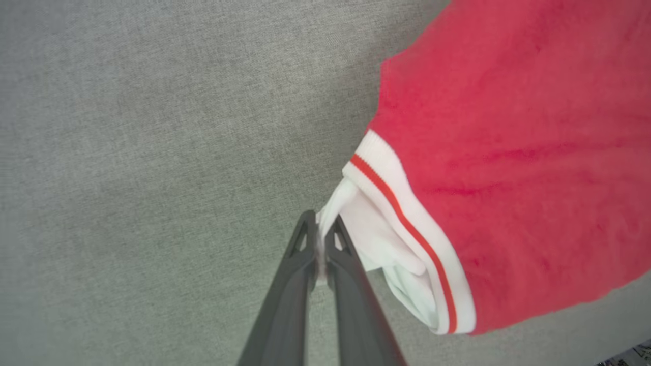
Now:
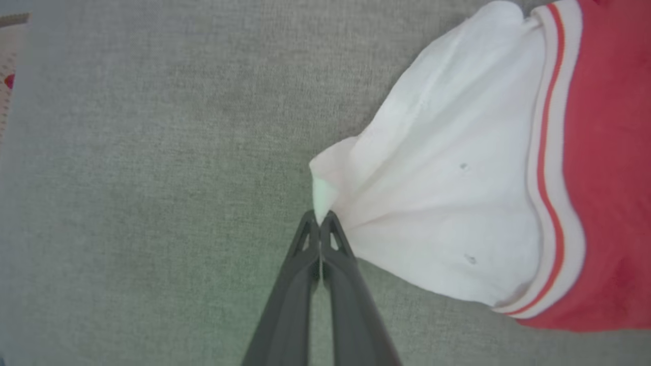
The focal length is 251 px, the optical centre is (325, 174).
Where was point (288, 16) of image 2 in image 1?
[66, 157]
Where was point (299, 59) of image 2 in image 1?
[90, 194]
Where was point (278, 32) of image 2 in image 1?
[64, 176]
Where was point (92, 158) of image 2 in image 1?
out of view
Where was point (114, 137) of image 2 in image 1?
out of view
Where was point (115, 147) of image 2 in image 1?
out of view
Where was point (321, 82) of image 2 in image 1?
[116, 207]
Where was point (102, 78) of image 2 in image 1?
out of view
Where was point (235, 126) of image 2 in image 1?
[65, 271]
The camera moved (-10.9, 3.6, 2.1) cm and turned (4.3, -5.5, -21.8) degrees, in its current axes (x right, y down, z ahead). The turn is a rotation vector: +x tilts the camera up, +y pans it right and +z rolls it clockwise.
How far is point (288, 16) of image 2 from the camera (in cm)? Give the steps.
Same point in image 1: (66, 157)
Lens distortion: too large to triangulate
Depth by eye ~ 14.1 cm
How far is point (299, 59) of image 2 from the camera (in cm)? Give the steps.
Same point in image 1: (90, 194)
Lens distortion: too large to triangulate
Depth by eye ~ 13.8 cm
